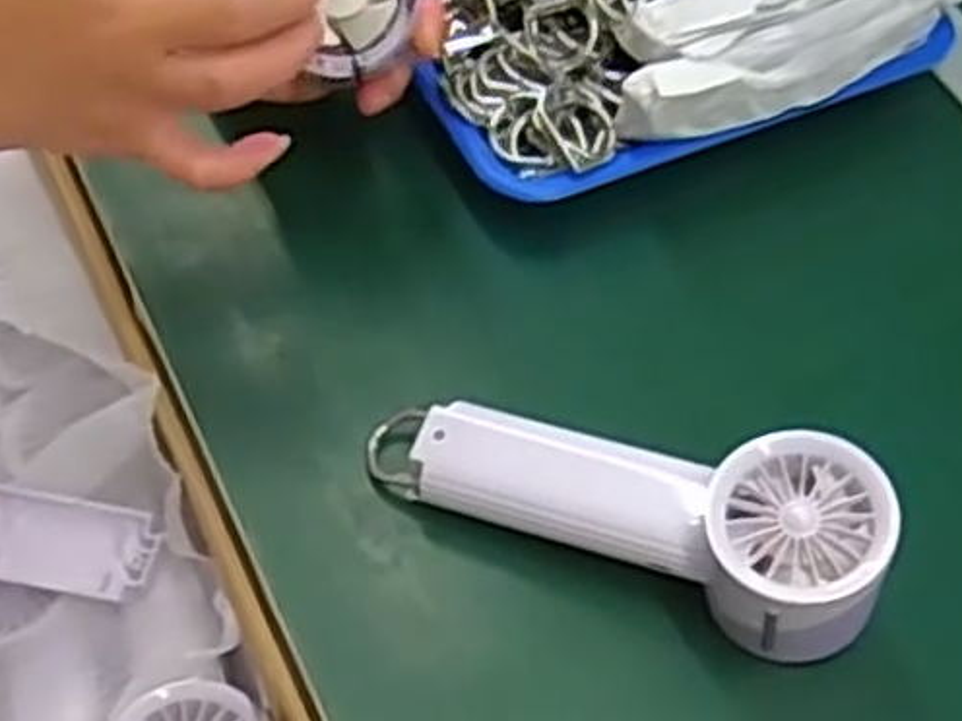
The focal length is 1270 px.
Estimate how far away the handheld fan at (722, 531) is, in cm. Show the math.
Opposite edges: (395, 414), (867, 625)
Real size ≈ 18.6 cm
Size in the image = √((867 − 395)² + (625 − 414)²) = 517 px
Distance from the camera = focal length × real size ÷ size in the image = 1270 × 18.6 ÷ 517 = 45.7 cm
